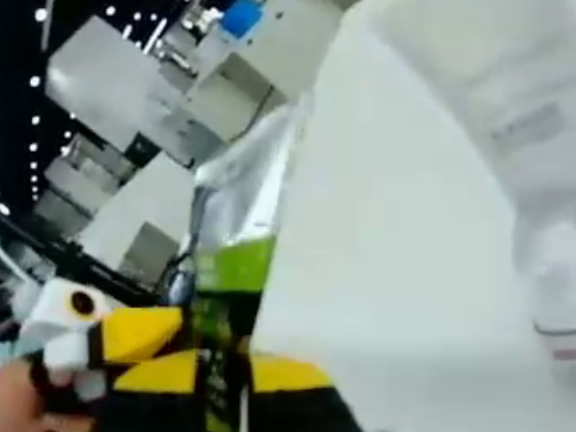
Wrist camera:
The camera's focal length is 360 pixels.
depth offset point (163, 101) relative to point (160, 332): 3.7 meters
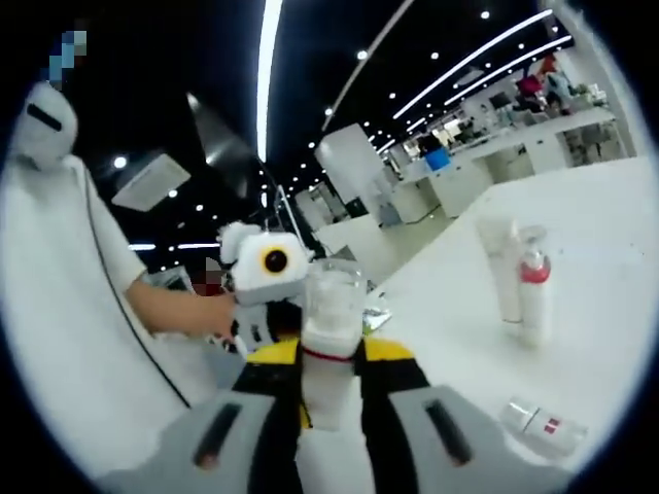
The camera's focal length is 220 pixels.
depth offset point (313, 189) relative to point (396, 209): 1.4 meters
